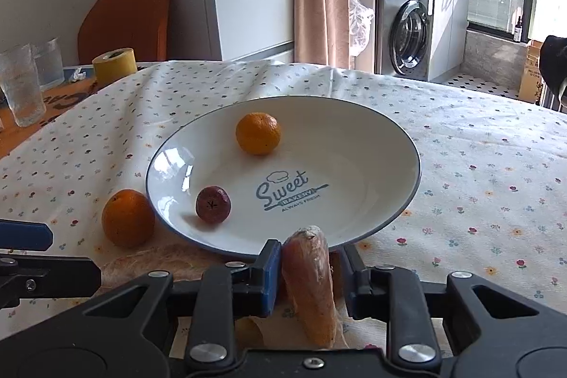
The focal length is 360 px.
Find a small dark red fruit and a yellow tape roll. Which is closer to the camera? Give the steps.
Small dark red fruit: pixel (213, 203), depth ≈ 24.4 cm
Yellow tape roll: pixel (114, 66), depth ≈ 52.9 cm
Compare the depths: 24.4 < 52.9
Answer: small dark red fruit
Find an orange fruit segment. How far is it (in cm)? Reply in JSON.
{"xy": [310, 294], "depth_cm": 11.8}
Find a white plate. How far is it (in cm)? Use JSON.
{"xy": [351, 156], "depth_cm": 31.0}
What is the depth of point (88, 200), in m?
0.28
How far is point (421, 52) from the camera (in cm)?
199.3
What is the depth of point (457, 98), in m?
0.45
